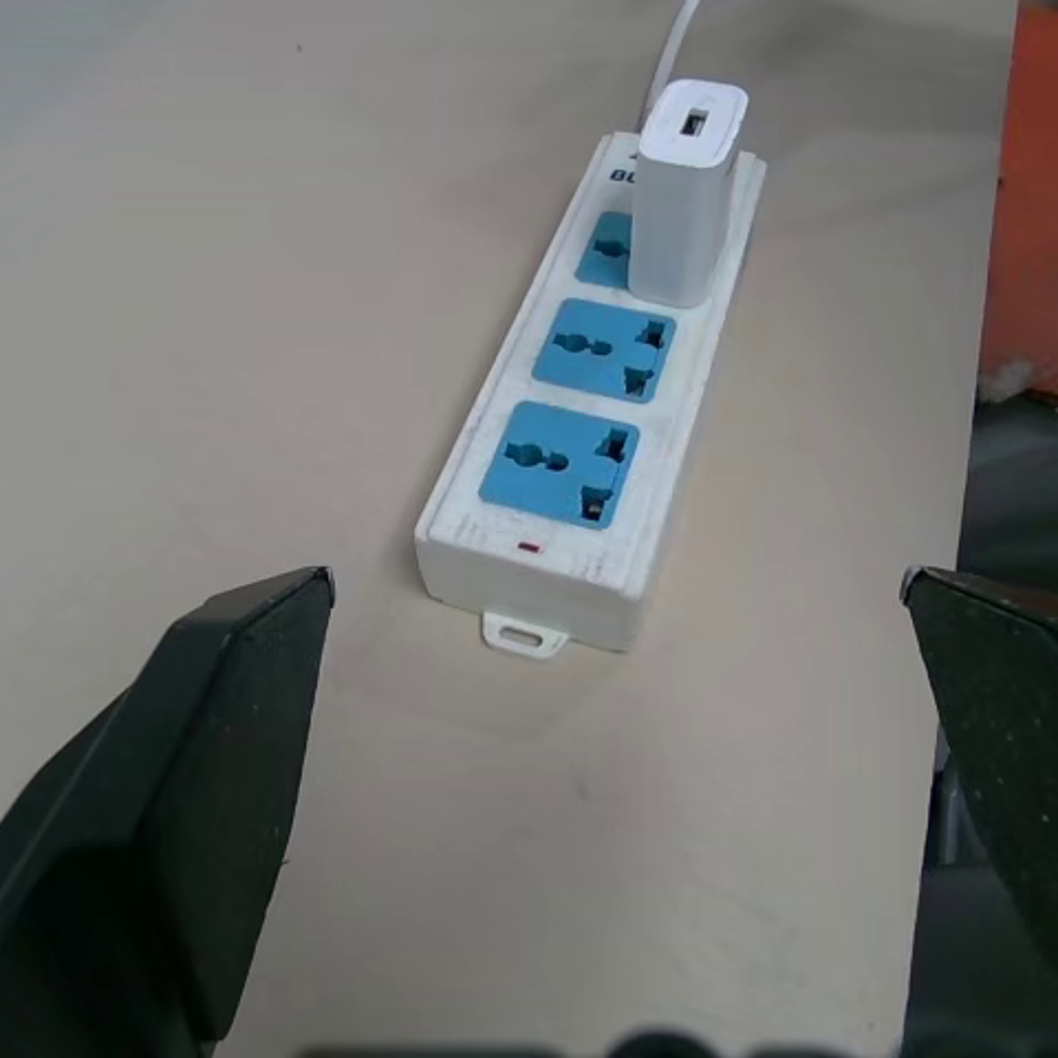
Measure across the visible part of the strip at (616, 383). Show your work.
Real size ≈ 5.7 cm
Edge pixels: (498, 350), (704, 409)
Size in the image = √((704 - 498)² + (409 - 350)²) = 214 px
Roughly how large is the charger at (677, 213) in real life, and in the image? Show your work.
Real size ≈ 5.7 cm
Edge pixels: (662, 302), (700, 81)
Size in the image = √((700 - 662)² + (302 - 81)²) = 224 px
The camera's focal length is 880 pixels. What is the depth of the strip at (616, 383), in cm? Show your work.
Depth = focal length · real size / size in the image = 880 · 5.7 / 214 = 23.4 cm
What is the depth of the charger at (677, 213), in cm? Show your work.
Depth = focal length · real size / size in the image = 880 · 5.7 / 224 = 22.4 cm
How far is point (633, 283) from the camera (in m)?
0.24
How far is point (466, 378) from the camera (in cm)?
27.6
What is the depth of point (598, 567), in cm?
20.0
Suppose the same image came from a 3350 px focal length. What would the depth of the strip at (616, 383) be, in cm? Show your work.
Depth = focal length · real size / size in the image = 3350 · 5.7 / 214 = 89.2 cm
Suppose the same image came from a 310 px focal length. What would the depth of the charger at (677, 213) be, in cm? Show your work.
Depth = focal length · real size / size in the image = 310 · 5.7 / 224 = 7.9 cm
